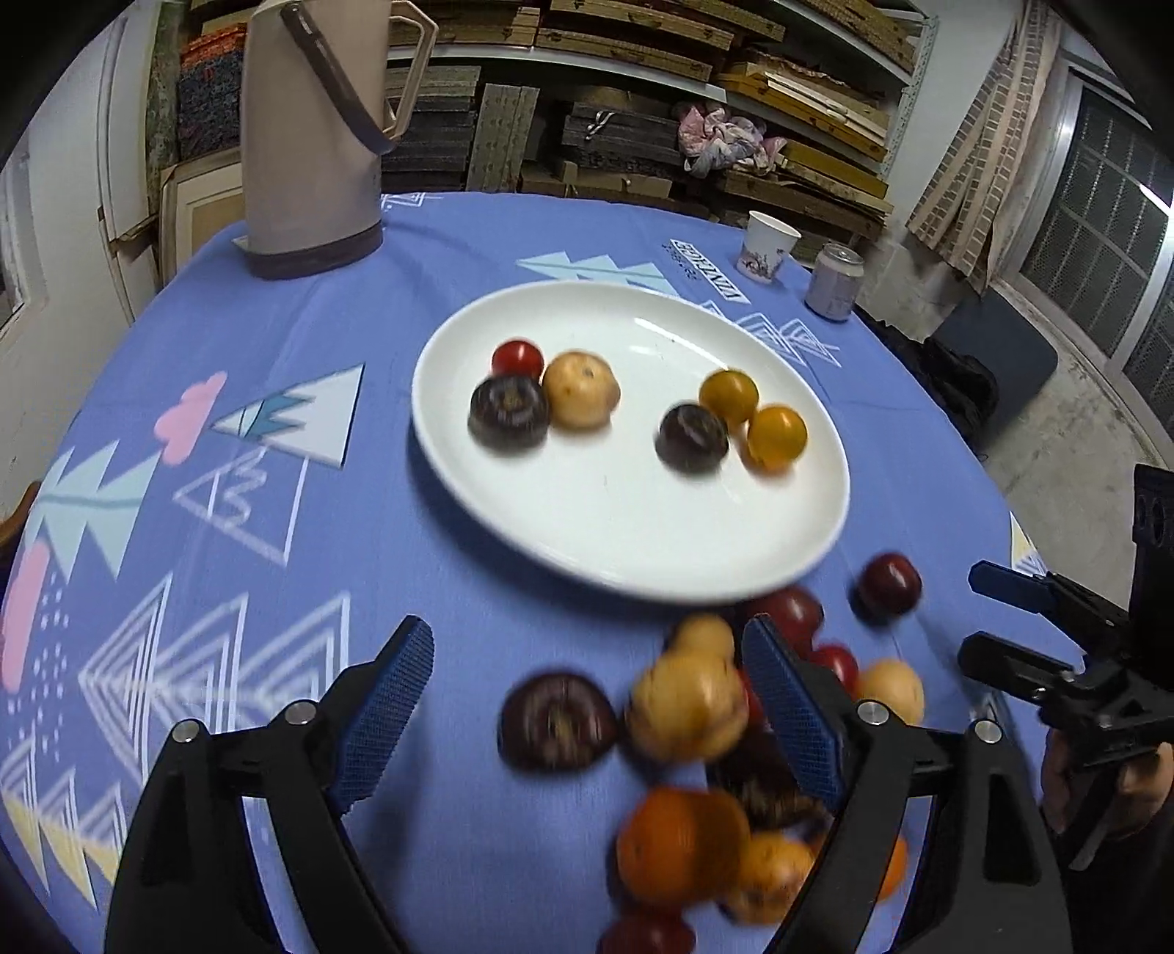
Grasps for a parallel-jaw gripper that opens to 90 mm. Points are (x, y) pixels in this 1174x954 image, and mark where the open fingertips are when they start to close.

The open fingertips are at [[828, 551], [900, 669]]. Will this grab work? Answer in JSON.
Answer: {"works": false, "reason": "slips"}

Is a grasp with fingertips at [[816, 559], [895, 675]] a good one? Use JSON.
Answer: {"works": false, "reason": "misses"}

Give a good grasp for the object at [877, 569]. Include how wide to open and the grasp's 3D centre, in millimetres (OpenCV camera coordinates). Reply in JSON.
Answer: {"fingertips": [[850, 539], [908, 655]], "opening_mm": 80, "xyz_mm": [170, 56, 220]}

